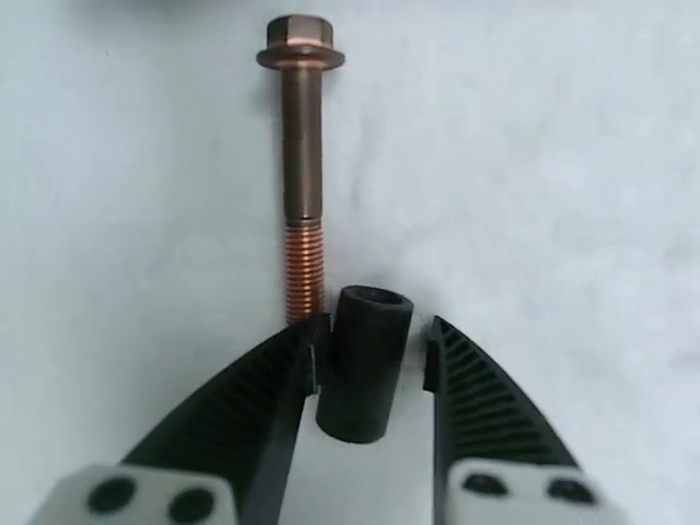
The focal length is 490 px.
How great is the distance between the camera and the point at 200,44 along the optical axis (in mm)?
137

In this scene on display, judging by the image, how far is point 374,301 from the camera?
130mm

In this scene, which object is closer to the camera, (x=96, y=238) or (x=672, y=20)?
(x=672, y=20)

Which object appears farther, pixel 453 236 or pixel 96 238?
pixel 96 238

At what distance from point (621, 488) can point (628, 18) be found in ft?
0.364

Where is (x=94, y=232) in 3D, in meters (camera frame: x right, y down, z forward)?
(-0.082, -0.009, 0.153)

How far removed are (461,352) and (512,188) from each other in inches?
1.63

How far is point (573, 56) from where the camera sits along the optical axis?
113mm

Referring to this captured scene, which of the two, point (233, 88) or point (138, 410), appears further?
point (138, 410)

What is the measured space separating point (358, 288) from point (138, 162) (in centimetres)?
7.6

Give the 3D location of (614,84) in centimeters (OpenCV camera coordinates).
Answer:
(5.7, -4.0, 11.1)

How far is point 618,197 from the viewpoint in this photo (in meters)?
0.114

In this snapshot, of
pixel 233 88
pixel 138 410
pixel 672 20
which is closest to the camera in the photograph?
pixel 672 20

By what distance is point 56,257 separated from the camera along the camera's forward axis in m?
0.158

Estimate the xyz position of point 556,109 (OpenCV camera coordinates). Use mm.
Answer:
(46, -36, 115)

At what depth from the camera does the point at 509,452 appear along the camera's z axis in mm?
85

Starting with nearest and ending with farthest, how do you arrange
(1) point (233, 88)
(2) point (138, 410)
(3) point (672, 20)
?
(3) point (672, 20) < (1) point (233, 88) < (2) point (138, 410)

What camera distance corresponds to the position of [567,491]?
3.00 inches

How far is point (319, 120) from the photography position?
0.128 m

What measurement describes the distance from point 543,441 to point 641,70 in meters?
0.083

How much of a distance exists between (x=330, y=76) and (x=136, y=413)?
0.119 metres

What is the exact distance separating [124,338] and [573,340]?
130 millimetres

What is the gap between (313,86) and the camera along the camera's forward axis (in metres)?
0.125
